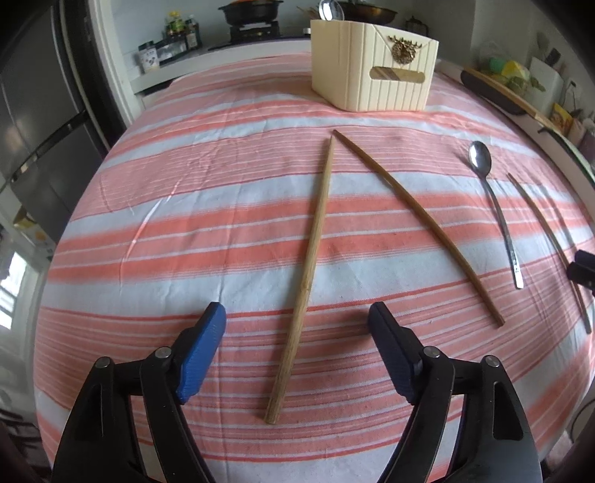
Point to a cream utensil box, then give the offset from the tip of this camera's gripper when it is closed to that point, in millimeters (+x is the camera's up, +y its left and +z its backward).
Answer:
[376, 70], offset (246, -97, -74)

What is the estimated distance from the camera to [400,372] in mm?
69

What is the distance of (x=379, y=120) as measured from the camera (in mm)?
237

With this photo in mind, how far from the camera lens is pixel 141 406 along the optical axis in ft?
0.277

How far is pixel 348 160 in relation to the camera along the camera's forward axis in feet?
0.624

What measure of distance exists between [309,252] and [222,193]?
0.286 feet

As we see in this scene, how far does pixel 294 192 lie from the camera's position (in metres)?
0.169

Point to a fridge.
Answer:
(33, 123)

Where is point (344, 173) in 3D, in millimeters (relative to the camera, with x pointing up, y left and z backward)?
(60, -40, -181)

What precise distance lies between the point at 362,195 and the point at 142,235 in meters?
0.175

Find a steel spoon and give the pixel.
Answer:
(494, 207)

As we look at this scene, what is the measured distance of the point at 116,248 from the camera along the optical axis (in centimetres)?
14.8

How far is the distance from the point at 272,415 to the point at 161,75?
2.621 ft

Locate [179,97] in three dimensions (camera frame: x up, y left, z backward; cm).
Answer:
(28.8, 22.5, -33.5)

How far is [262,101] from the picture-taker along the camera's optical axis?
0.272 meters

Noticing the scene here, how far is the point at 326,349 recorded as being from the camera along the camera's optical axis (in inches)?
4.23

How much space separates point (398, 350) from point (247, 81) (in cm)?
46.0

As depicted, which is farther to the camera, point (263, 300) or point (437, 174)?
point (437, 174)

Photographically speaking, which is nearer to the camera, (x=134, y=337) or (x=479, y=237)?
(x=134, y=337)

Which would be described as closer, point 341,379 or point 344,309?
point 341,379
